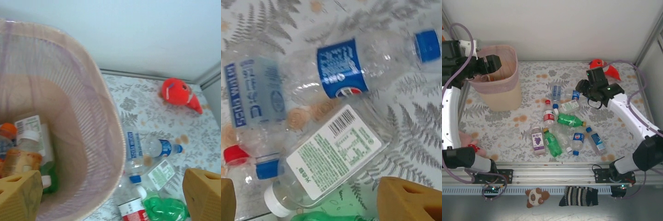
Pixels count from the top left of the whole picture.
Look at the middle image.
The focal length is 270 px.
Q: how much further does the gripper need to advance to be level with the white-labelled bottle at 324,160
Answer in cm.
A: 14.4
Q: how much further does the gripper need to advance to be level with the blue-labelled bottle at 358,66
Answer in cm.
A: 16.6
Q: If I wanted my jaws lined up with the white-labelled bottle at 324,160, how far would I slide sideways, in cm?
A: right: 2.0
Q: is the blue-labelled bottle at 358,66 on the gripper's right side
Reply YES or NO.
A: YES.
